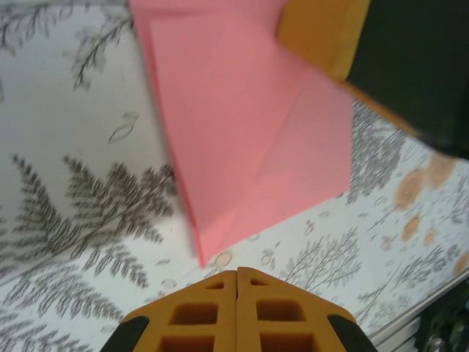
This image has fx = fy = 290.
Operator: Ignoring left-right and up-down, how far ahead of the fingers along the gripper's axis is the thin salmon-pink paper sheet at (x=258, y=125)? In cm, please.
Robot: 4.8 centimeters
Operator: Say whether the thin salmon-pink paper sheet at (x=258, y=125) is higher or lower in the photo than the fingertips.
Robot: higher
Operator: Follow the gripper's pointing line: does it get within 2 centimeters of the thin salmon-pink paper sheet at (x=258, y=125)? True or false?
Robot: false
